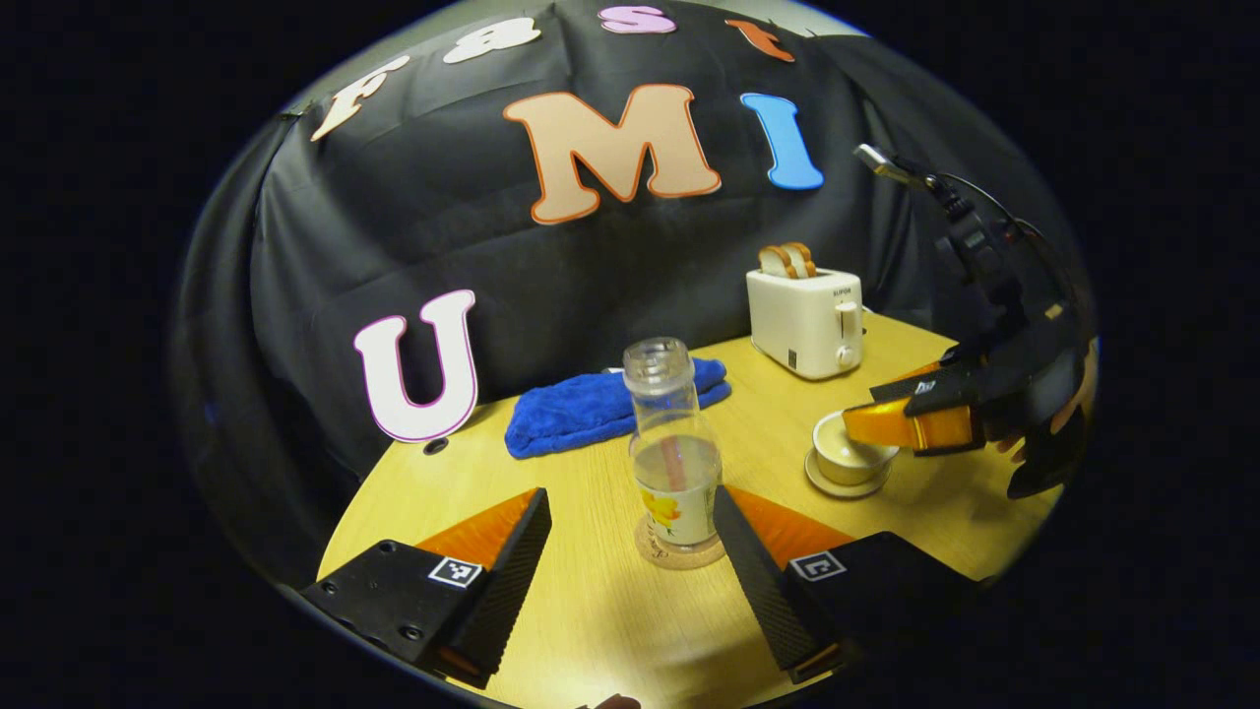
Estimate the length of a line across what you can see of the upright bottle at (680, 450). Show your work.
Physical size ~ 4.9 cm
Opposite edges: (630, 455), (717, 448)
Apparent size = sqrt((717 - 630)**2 + (455 - 448)**2) = 87 px
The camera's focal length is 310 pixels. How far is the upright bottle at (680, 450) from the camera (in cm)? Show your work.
Depth = focal length * physical size / apparent size = 310 * 4.9 / 87 = 17.5 cm
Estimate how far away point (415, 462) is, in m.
0.393
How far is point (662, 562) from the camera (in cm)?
19.6
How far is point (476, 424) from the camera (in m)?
0.492
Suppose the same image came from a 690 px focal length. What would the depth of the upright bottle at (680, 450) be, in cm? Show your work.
Depth = focal length * physical size / apparent size = 690 * 4.9 / 87 = 38.9 cm
